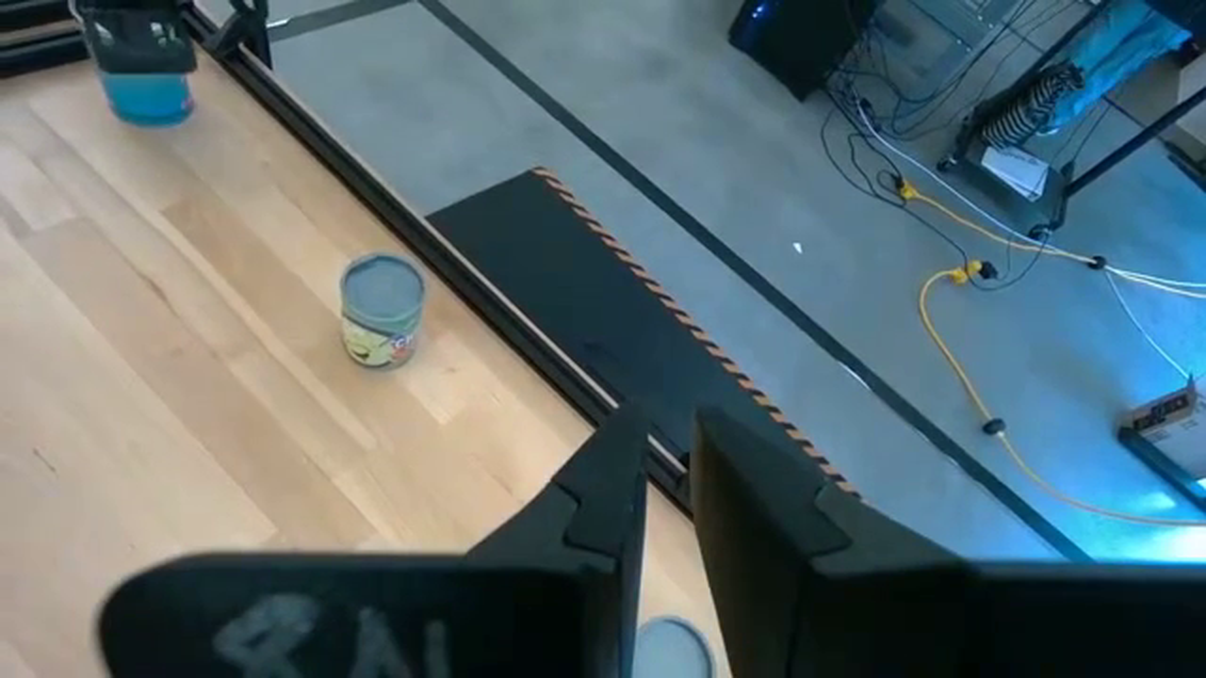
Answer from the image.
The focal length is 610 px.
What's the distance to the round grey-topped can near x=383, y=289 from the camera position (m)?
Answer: ~0.476 m
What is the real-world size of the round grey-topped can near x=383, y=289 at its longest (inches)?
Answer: ~3.8 in
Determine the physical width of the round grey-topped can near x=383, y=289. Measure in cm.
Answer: ~5.8 cm
